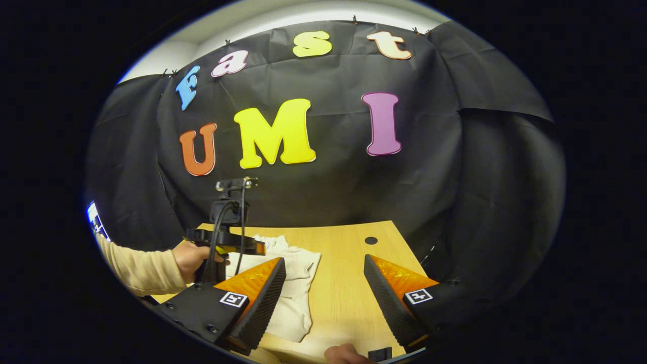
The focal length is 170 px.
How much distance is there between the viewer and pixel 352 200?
2.543ft

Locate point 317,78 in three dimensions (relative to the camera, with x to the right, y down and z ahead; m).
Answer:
(-0.030, -0.563, 0.589)

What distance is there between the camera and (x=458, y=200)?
0.64 meters

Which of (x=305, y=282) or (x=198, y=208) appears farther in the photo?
(x=198, y=208)

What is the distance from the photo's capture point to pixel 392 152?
0.68 m

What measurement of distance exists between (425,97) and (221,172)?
114.6 centimetres

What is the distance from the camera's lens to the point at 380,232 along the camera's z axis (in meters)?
0.68

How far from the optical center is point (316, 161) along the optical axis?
71.9cm

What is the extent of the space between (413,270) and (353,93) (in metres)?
0.83

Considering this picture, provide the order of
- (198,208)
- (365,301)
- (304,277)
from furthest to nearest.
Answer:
1. (198,208)
2. (304,277)
3. (365,301)

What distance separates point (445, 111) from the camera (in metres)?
0.57

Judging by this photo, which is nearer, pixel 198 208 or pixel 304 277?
pixel 304 277

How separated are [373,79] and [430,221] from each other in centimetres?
91.5

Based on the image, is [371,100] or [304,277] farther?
[371,100]

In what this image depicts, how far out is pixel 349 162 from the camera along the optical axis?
714 mm

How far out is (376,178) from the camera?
73.2 centimetres

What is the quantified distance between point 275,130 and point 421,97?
0.73 metres

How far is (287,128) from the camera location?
2.207 feet

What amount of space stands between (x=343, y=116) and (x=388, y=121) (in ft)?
0.68

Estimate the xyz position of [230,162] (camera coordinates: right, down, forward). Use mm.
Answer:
(-479, -139, 723)

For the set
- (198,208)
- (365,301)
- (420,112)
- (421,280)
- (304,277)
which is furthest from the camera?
(198,208)

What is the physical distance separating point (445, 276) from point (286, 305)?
79.3 cm

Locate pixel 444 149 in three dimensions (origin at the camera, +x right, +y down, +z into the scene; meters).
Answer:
(0.616, -0.210, 0.643)
